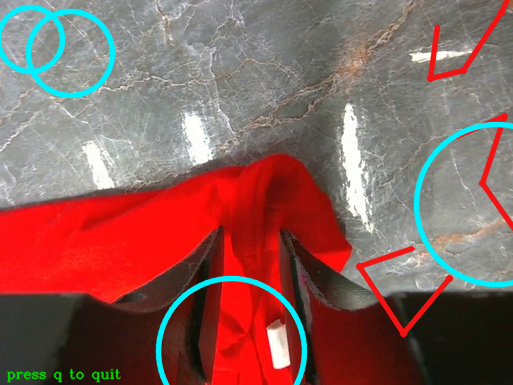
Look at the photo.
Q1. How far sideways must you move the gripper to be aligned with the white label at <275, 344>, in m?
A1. Right 0.014 meters.

